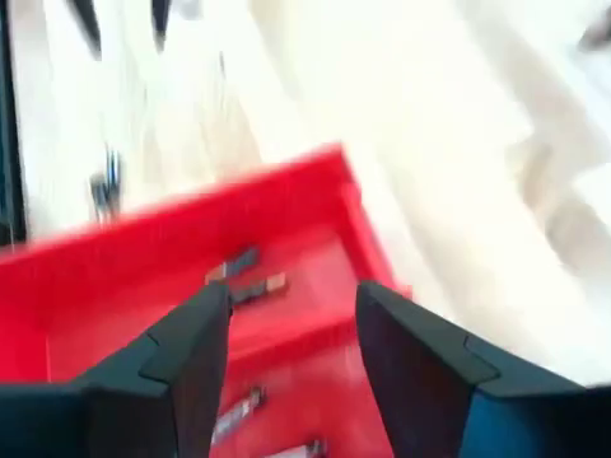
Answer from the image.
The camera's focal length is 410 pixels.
The red plastic tray near (57, 300) is located 11.2 in from the end effector's fingertips.
